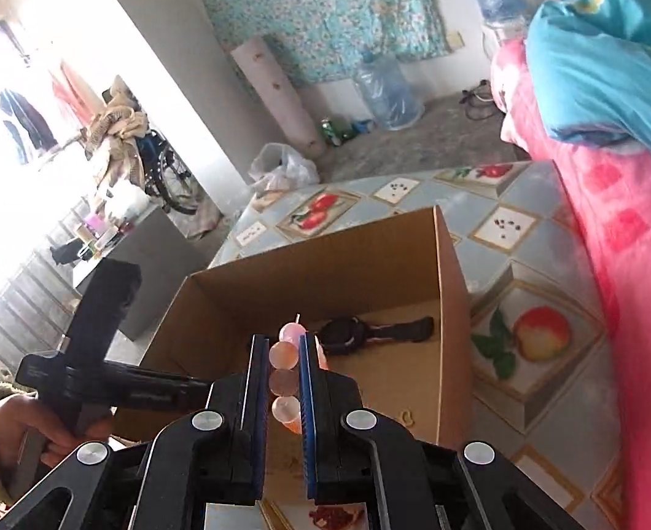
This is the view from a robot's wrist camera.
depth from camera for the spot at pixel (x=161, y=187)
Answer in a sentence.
The distance from the camera to the spot at pixel (x=161, y=187) comes out to 7.1 feet.
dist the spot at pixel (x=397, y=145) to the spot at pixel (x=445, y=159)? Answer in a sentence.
A straight line from the spot at pixel (x=397, y=145) to the spot at pixel (x=445, y=159) would be 1.2 feet long.
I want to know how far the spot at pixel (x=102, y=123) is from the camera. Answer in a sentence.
The distance from the camera to the spot at pixel (x=102, y=123) comes out to 6.2 feet.
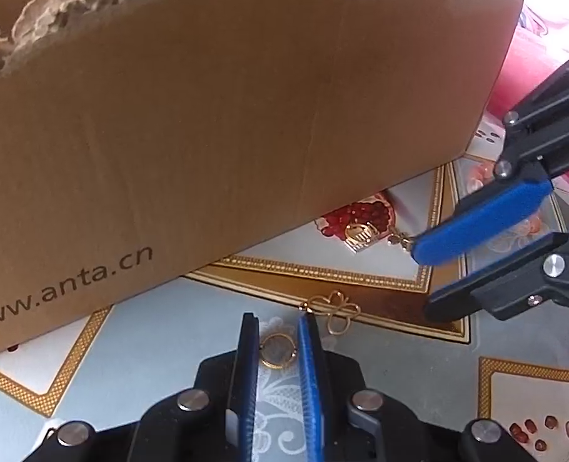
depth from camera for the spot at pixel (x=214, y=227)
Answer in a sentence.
The distance from the camera to the spot at pixel (x=214, y=227) comes out to 0.5 feet.
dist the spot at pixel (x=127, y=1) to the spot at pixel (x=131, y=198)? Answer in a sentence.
A straight line from the spot at pixel (x=127, y=1) to the spot at pixel (x=131, y=198) would be 0.2 feet long.
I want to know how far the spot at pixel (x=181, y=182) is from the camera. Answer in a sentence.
The distance from the camera to the spot at pixel (x=181, y=182) comes out to 0.4 feet.
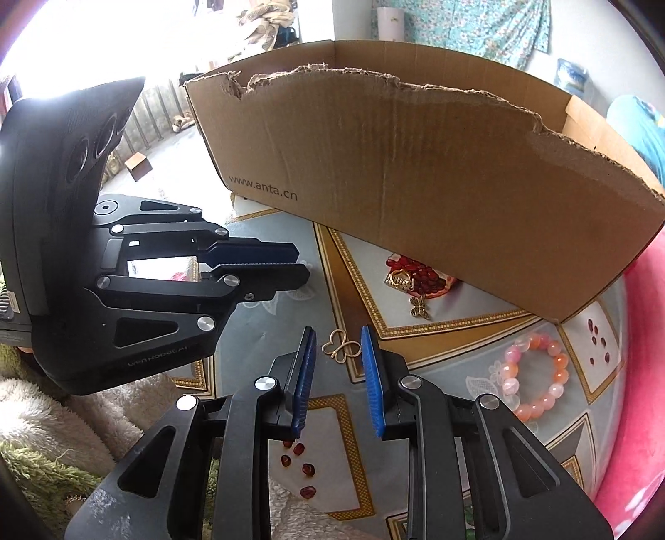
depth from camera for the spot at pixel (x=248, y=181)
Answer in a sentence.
The distance from the camera to the spot at pixel (x=248, y=181) comes out to 0.6 feet.
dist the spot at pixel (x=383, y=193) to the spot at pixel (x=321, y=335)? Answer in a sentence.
A straight line from the spot at pixel (x=383, y=193) to the spot at pixel (x=321, y=335) would be 0.3 feet long.
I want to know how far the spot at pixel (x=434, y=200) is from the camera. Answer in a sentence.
The distance from the camera to the spot at pixel (x=434, y=200) comes out to 0.4 feet.
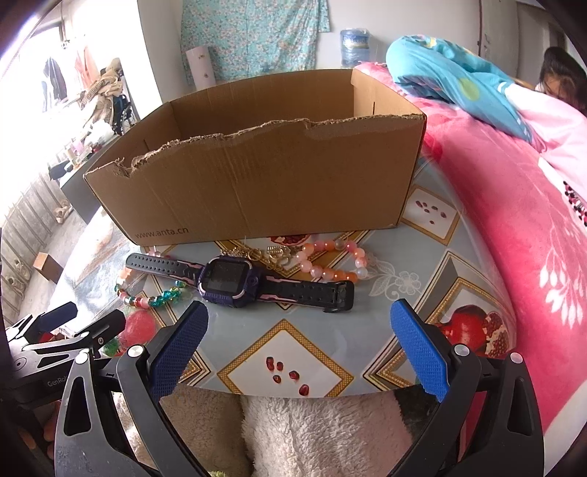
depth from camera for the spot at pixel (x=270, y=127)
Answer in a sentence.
The distance from the camera to the spot at pixel (x=270, y=127) comes out to 0.4 feet.
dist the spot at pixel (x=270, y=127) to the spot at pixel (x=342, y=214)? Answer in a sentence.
A straight line from the spot at pixel (x=270, y=127) to the spot at pixel (x=342, y=214) would be 0.3 feet long.
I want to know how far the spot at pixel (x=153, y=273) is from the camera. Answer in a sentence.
The distance from the camera to the spot at pixel (x=153, y=273) comes out to 0.6 feet.
